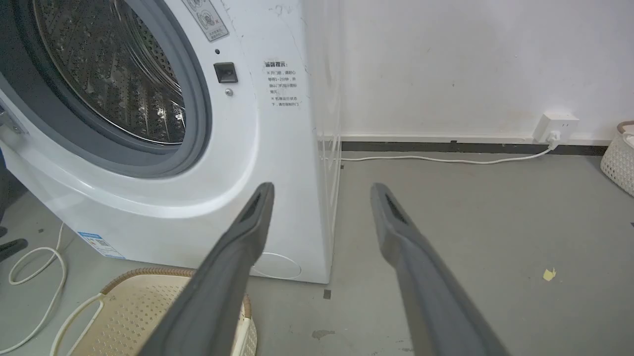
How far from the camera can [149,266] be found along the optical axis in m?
0.62

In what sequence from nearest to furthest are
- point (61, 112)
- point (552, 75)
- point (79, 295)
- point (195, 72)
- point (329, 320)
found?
point (195, 72) < point (61, 112) < point (329, 320) < point (79, 295) < point (552, 75)

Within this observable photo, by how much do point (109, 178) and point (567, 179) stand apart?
3.914 feet

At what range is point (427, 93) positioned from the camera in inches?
29.40

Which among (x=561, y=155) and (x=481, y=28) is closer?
(x=481, y=28)

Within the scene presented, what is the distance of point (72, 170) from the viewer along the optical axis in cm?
42.9

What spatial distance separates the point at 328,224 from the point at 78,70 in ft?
1.71

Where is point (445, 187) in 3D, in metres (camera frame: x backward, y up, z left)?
(-0.748, -0.037, -0.403)

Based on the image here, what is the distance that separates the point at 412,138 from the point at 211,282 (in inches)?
34.33

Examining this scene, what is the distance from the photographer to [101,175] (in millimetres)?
426

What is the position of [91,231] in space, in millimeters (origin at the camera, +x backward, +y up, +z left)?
(-537, -129, 513)

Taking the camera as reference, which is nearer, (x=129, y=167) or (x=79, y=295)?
(x=129, y=167)

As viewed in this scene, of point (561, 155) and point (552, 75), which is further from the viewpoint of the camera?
point (561, 155)

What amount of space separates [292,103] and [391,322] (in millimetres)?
482

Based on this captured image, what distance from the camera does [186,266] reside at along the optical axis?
58.1 centimetres

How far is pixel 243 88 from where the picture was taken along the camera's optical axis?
275 mm

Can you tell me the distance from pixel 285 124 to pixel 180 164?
20.2 centimetres

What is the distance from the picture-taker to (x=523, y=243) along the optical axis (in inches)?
23.20

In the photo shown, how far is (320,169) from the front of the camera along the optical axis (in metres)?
0.33

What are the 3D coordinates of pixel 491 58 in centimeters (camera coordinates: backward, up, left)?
(-65.7, 32.6, -49.0)

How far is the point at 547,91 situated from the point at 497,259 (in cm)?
53.4

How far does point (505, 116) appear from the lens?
2.461 ft

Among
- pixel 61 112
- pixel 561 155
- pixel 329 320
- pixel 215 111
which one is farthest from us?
pixel 561 155
